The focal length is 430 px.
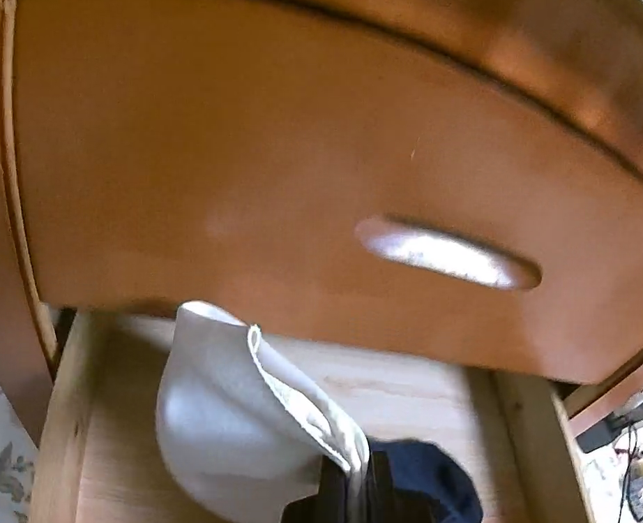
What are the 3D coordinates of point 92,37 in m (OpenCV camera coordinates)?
(-0.069, -0.072, 0.105)

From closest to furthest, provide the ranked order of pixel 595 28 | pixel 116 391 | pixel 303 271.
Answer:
pixel 595 28 < pixel 303 271 < pixel 116 391

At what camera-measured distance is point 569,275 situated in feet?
0.62

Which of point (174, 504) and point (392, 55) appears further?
point (174, 504)

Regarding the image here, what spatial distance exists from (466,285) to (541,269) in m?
0.04

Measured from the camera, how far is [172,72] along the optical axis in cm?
11.8

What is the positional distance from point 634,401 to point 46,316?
898 mm

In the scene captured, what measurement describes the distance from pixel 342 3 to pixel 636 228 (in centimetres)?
16.5

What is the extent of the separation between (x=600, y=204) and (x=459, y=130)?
0.257 ft

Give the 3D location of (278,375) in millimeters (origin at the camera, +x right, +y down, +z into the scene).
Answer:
(-13, 34, 124)

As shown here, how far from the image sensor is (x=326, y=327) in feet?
0.68

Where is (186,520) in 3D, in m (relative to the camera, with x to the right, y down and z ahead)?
(-0.084, 0.149, 0.212)

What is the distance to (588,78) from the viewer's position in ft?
0.39

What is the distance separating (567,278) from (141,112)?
20.0 centimetres

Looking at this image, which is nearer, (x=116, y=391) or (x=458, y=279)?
(x=458, y=279)

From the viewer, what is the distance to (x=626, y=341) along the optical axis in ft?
0.77

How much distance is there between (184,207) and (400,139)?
0.266ft

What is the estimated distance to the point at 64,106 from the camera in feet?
0.39

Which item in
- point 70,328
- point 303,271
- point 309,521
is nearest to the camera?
point 309,521

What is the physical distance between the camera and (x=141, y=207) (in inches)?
5.99

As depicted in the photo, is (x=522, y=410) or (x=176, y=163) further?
(x=522, y=410)

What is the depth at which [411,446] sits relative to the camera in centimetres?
27.6

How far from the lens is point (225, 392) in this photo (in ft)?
0.38
